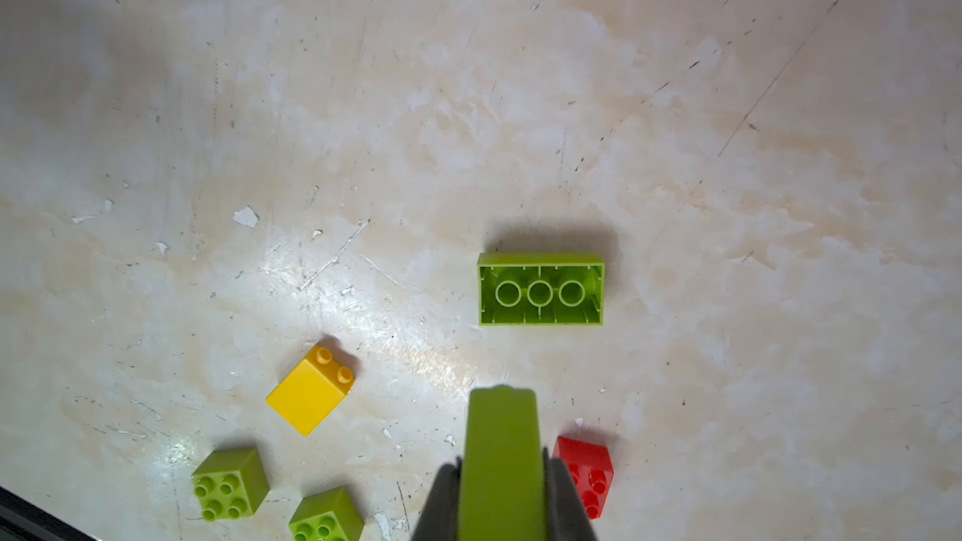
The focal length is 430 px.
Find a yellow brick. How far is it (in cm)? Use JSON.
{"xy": [312, 390], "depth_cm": 24.7}
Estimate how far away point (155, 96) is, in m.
0.23
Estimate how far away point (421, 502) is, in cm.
28.1
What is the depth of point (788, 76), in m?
0.21
